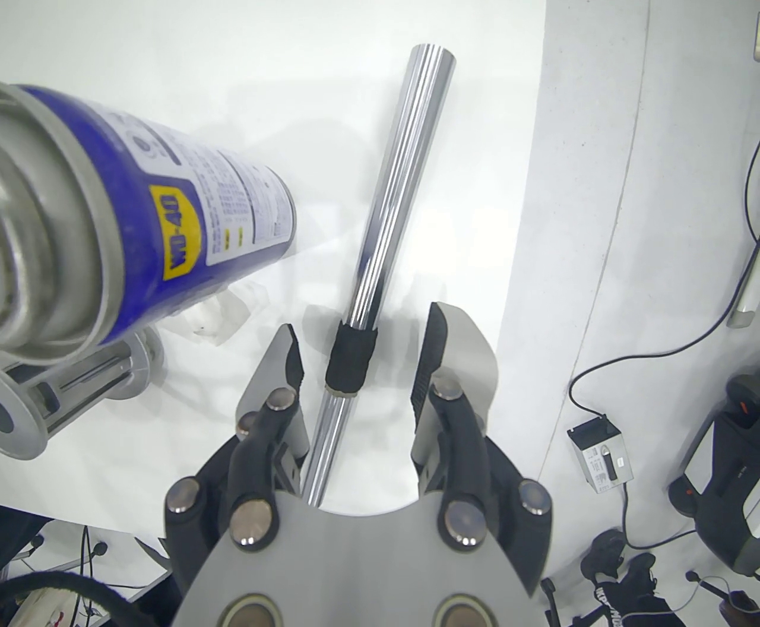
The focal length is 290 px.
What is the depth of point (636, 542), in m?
0.964
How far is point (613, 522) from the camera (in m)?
0.932
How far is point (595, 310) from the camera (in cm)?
72.4
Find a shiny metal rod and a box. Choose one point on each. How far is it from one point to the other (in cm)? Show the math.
Shiny metal rod: pixel (431, 64), depth ≈ 8.8 cm
Box: pixel (597, 440), depth ≈ 75.8 cm
Offset across the image ≈ 73.8 cm
Depth offset = 75.8 - 8.8 = 67.0 cm
Straight-line distance = √(offset across the image² + depth offset²) = √(73.8² + 67.0²) = 99.7 cm
